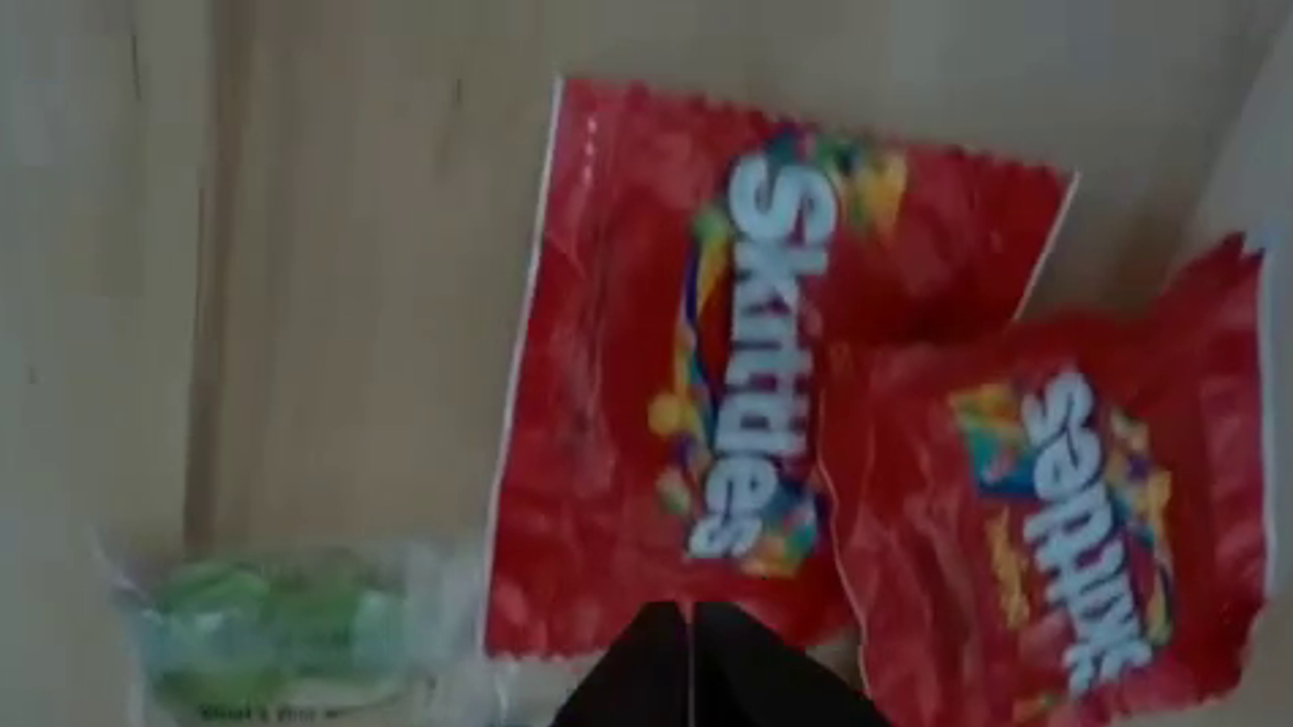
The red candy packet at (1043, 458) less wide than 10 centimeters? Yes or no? Yes.
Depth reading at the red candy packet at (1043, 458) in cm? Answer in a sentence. From the lens, the red candy packet at (1043, 458) is about 12.2 centimeters away.
